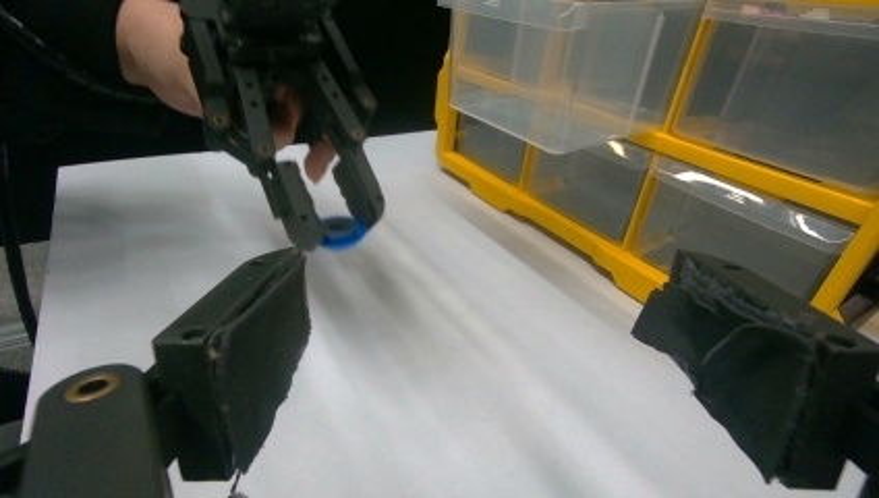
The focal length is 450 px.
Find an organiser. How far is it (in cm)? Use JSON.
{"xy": [566, 65], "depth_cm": 24.3}
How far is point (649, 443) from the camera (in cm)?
23.5
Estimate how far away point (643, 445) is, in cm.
23.3
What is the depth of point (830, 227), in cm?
23.8
